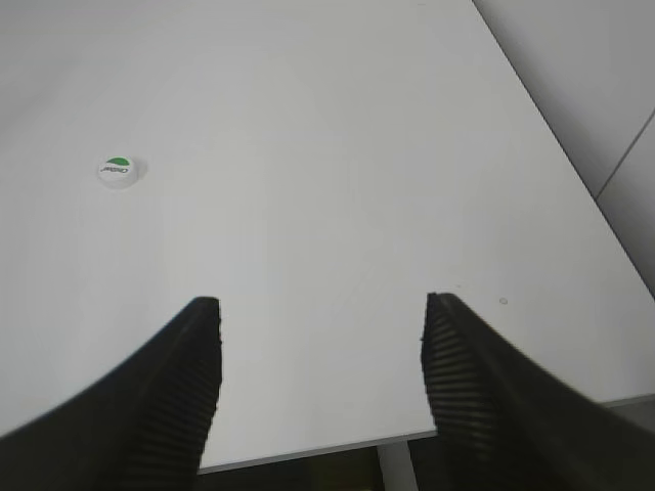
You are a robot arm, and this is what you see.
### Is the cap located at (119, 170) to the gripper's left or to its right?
Aligning the TCP with the cap located at (119, 170) requires a shift to the left.

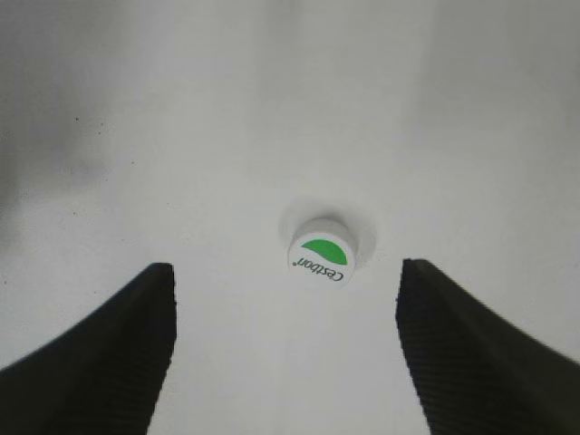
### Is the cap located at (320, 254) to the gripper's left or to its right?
Aligning the TCP with the cap located at (320, 254) requires a shift to the right.

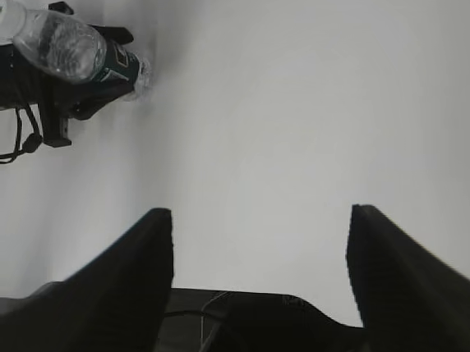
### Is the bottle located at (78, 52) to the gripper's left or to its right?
Aligning the TCP with the bottle located at (78, 52) requires a shift to the left.

